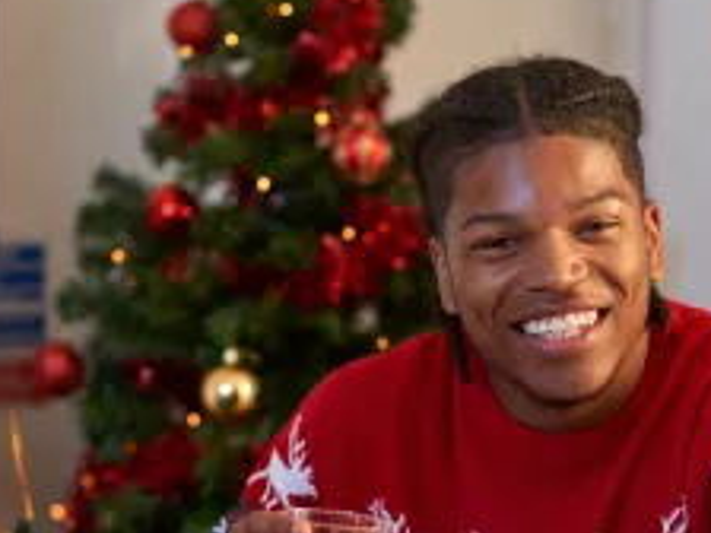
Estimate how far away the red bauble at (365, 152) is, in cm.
403.1
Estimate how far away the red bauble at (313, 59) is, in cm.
407.0
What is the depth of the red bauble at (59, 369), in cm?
439.1
